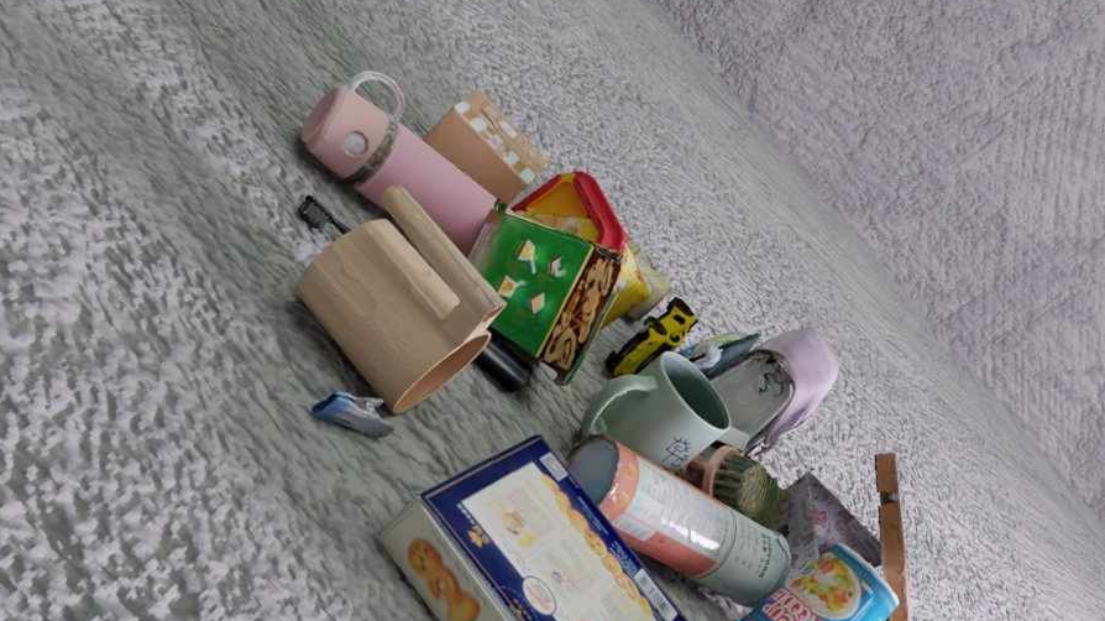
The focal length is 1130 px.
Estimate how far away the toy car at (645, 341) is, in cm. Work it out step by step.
Opposite edges: (609, 373), (691, 309)
Real size across the view: about 10.4 cm
Size in the image = sqrt((691 - 609)^2 + (373 - 309)^2) = 104 px
Distance from the camera = focal length * real size / size in the image = 1130 * 10.4 / 104 = 113.0 cm
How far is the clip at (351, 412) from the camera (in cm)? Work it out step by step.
Opposite edges: (313, 405), (391, 433)
Real size across the view: about 5.1 cm
Size in the image = sqrt((391 - 313)^2 + (433 - 405)^2) = 83 px
Distance from the camera = focal length * real size / size in the image = 1130 * 5.1 / 83 = 69.4 cm
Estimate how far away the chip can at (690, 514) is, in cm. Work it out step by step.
Opposite edges: (566, 461), (782, 584)
Real size across the view: about 19.8 cm
Size in the image = sqrt((782 - 566)^2 + (584 - 461)^2) = 249 px
Distance from the camera = focal length * real size / size in the image = 1130 * 19.8 / 249 = 89.9 cm
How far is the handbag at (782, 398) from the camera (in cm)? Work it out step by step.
Opposite edges: (719, 440), (836, 359)
Real size across the view: about 14.4 cm
Size in the image = sqrt((836 - 719)^2 + (440 - 359)^2) = 142 px
Distance from the camera = focal length * real size / size in the image = 1130 * 14.4 / 142 = 114.6 cm
